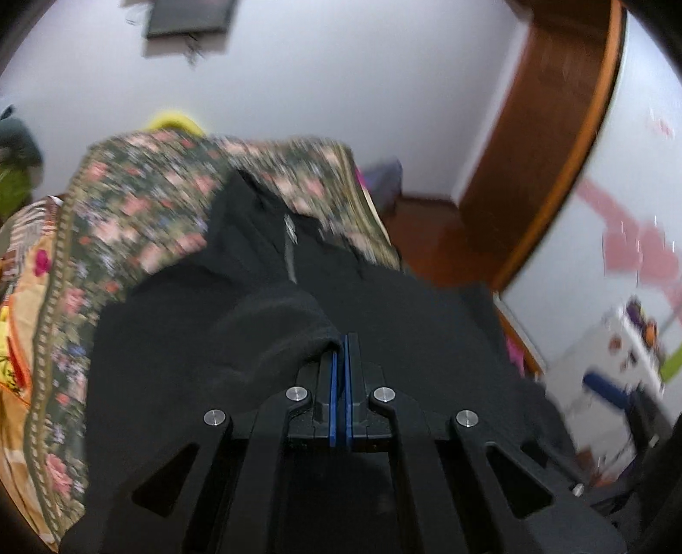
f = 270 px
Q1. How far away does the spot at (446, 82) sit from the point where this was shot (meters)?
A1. Roughly 1.26 meters

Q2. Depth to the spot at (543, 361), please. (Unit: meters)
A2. Roughly 0.98 meters

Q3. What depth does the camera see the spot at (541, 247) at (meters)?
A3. Roughly 0.93 meters

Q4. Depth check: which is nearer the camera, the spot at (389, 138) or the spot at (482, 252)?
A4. The spot at (389, 138)

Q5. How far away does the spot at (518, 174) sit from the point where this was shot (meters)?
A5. Roughly 1.45 meters

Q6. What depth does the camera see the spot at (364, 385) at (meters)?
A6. Roughly 0.09 meters

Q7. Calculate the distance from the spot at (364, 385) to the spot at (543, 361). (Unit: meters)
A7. Roughly 1.39 meters

